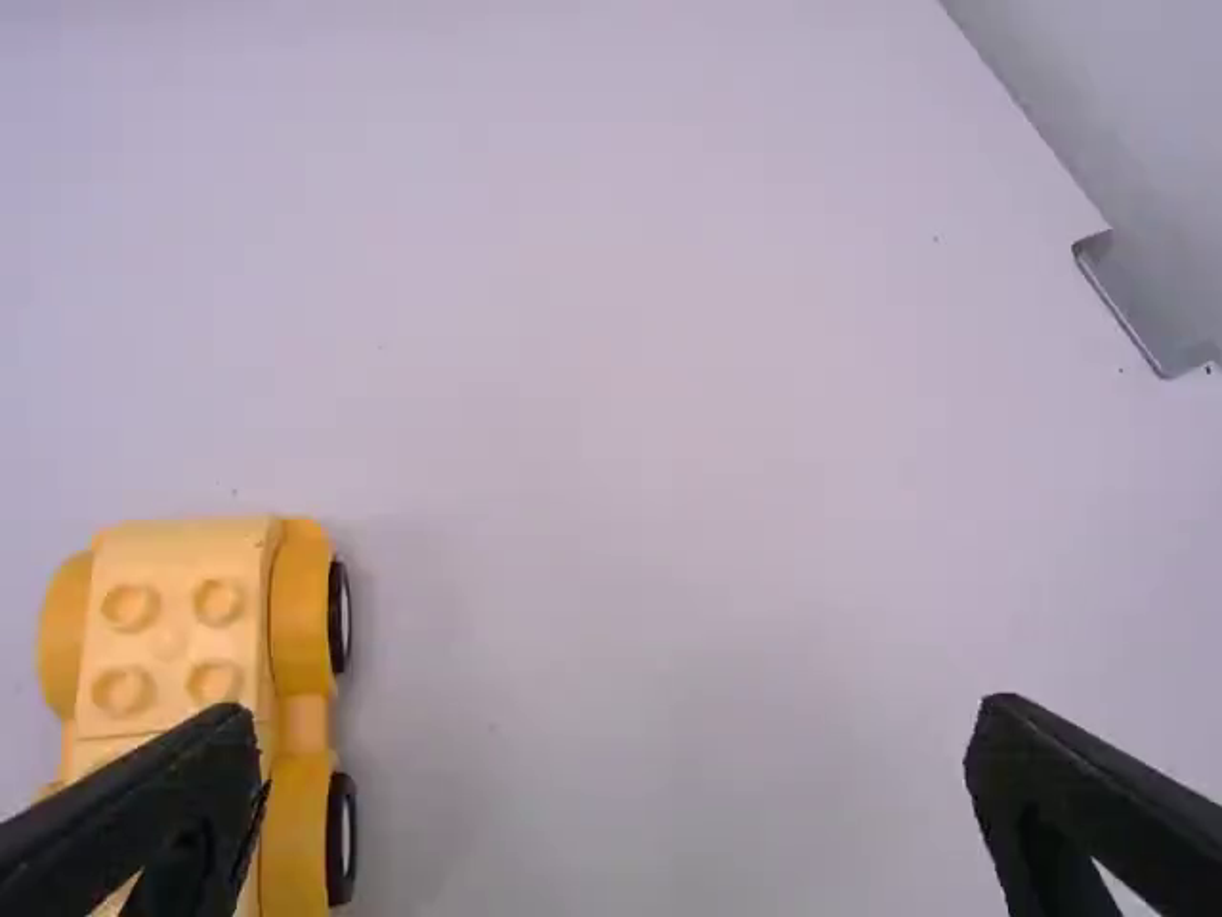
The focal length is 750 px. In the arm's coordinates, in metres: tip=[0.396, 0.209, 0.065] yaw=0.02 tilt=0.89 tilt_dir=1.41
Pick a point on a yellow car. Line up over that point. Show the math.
Yellow car: at (176, 619)
Spot straight below the gripper: (530, 768)
Offset right in the picture ≈ -0.075 m
Offset up in the picture ≈ 0.025 m
Picture right, in the arm's axes = (cos(yaw), sin(yaw)) = (cos(0.02), sin(0.02)) = (1.000, 0.020)
Picture up, in the arm's axes = (-sin(yaw), cos(yaw)) = (-0.020, 1.000)
Move = offset right * picture right + offset up * picture up = -0.075 * (1.000, 0.020) + 0.025 * (-0.020, 1.000) = (-0.075, 0.024) m
Target = tip + move = (0.396, 0.209) + (-0.075, 0.024) = (0.321, 0.233) m
Distance to move = sqrt((-0.075)^2 + 0.024^2) = 0.079 m
Lined up before moving (within 0.02 m)? 0.079 >= 0.02, so no
